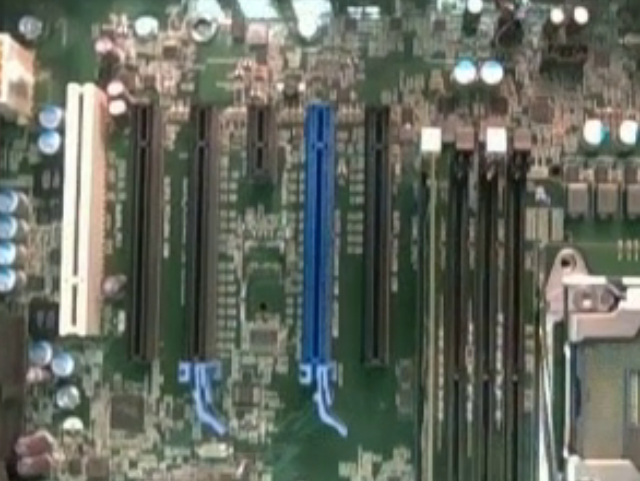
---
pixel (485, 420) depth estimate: 29.3 centimetres
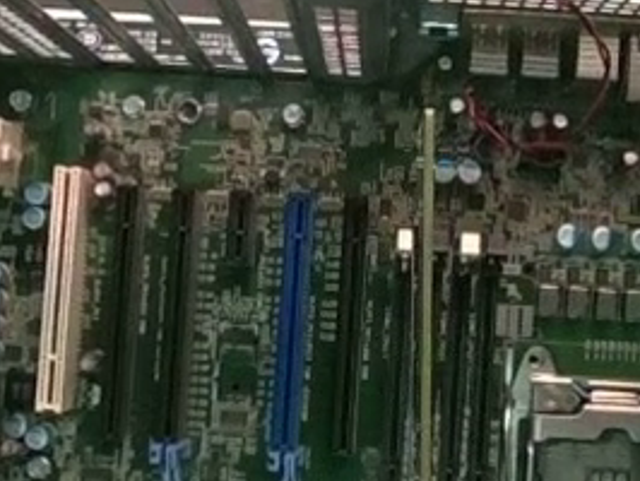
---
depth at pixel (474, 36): 32.9 centimetres
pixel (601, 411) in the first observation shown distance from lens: 28.8 centimetres
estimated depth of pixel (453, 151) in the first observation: 29.3 centimetres
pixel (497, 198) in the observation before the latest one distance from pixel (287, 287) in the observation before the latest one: 8.0 centimetres
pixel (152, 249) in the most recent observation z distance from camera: 34.8 centimetres
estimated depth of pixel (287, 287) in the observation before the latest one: 30.7 centimetres
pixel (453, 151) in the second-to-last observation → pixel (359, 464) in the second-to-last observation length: 11.3 centimetres
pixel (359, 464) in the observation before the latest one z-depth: 29.8 centimetres
